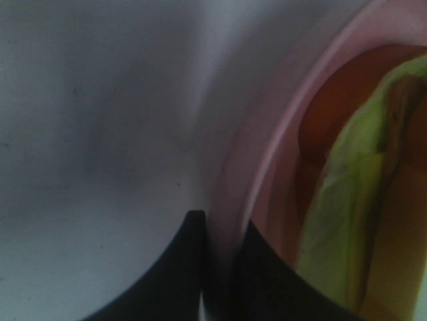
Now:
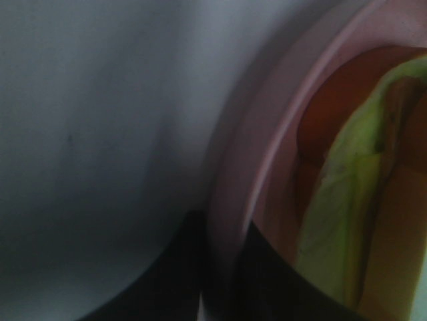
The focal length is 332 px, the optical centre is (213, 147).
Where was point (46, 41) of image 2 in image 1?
[54, 22]
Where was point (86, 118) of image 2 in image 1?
[84, 79]
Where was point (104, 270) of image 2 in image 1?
[101, 197]
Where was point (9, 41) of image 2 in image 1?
[29, 21]
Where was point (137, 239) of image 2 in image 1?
[127, 175]
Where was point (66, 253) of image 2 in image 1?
[72, 179]
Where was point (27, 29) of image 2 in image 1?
[41, 14]
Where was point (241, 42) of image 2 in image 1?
[206, 24]
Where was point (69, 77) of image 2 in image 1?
[71, 48]
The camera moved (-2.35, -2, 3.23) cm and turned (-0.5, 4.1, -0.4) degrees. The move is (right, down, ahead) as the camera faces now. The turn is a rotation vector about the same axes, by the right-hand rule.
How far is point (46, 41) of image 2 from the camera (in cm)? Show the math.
Same point in image 1: (54, 22)
Lens distortion: small
Without the rotation = (54, 22) rotated by (0.5, -4.1, 0.4) degrees = (24, 13)
Parallax in y = 13 - 41 = -28 px
Pixels from centre = 13 - 147 = -134 px
Depth = (focal length * move down - pixels from centre * move ahead) / parallax = (332 * (-2) - (-134) * 3.23) / (-28) = (-664 - (-432.82)) / (-28) = -231.18 / (-28) = 8.3 cm
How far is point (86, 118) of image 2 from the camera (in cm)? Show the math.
Same point in image 1: (84, 79)
Lens distortion: small
Without the rotation = (84, 79) rotated by (0.5, -4.1, 0.4) degrees = (56, 73)
Parallax in y = 73 - 118 = -45 px
Pixels from centre = 73 - 147 = -74 px
Depth = (focal length * move down - pixels from centre * move ahead) / parallax = (332 * (-2) - (-74) * 3.23) / (-45) = (-664 - (-239.02)) / (-45) = -424.98 / (-45) = 9.4 cm
